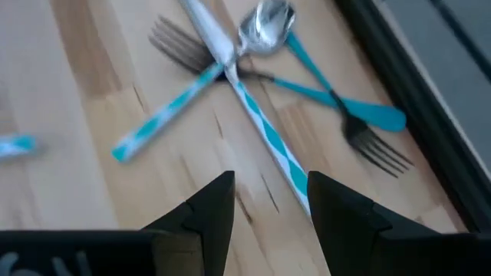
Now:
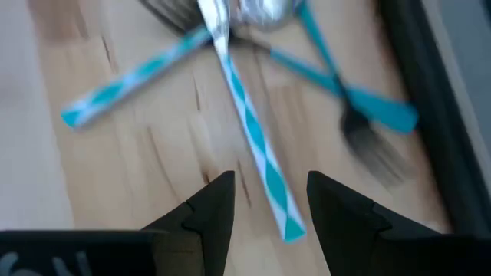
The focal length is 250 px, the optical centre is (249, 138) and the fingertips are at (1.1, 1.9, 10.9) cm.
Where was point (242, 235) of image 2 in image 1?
[275, 241]
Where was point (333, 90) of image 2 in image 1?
[331, 103]
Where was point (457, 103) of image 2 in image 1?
[436, 100]
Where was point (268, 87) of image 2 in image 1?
[277, 109]
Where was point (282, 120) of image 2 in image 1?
[293, 135]
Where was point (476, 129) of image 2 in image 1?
[456, 121]
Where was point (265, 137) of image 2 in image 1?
[283, 143]
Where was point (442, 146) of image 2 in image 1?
[432, 138]
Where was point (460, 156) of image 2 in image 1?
[451, 145]
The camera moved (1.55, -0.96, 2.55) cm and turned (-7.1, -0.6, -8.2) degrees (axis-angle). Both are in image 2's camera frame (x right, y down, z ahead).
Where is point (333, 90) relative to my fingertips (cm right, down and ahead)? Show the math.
Same point in image 1: (331, 103)
Lens distortion: small
Without the rotation = (331, 103) rotated by (7.1, 0.6, 8.2) degrees = (342, 83)
Disparity in x = 342 - 333 = 9 px, too small to triangulate
Estimated depth ≈ 16.6 cm
Right of the camera = (x - centre x) · depth / focal length = (333 - 249) · 16.6 / 250 = 5.6 cm
Down from the camera = (y - centre y) · depth / focal length = (90 - 138) · 16.6 / 250 = -3.2 cm
From the fingertips = (right, down, depth) - fingertips = (5.6, -3.2, 16.6) - (1.1, 1.9, 10.9) = (4.5, -5.1, 5.7) cm
Would closing now pinch that exact spot? no
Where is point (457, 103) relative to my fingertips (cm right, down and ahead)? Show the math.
Same point in image 1: (436, 100)
Lens distortion: small
Without the rotation = (436, 100) rotated by (7.1, 0.6, 8.2) degrees = (450, 96)
Disparity in x = 450 - 457 = -7 px, too small to triangulate
Estimated depth ≈ 16.0 cm
Right of the camera ≈ 13.5 cm
Down from the camera ≈ -2.3 cm
From the fingertips = (right, down, depth) - fingertips = (13.5, -2.3, 16.0) - (1.1, 1.9, 10.9) = (12.4, -4.2, 5.1) cm
Would closing now pinch that exact spot? no
